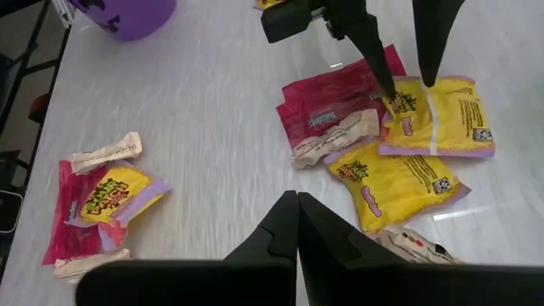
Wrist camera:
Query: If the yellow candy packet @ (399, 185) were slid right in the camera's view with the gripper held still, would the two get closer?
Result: no
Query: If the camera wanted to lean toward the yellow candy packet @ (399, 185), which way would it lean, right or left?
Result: right
